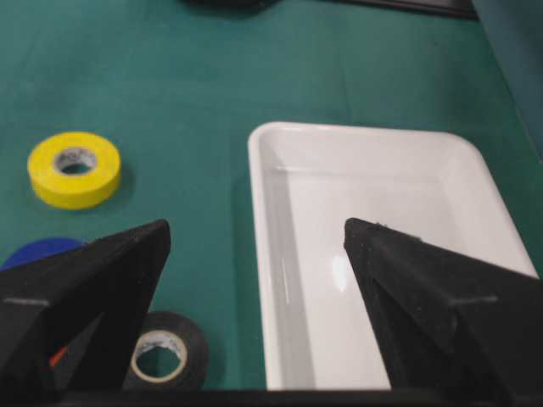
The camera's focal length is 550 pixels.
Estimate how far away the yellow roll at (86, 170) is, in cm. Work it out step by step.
Physical size ~ 7.1 cm
Opposite edges: (28, 170), (120, 170)
Size in pixels = 120 - 28 = 92 px
Depth = focal length * physical size / size in pixels = 550 * 7.1 / 92 = 42.4 cm
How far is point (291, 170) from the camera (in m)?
0.510
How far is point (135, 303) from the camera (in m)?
0.131
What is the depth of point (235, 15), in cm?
67.3
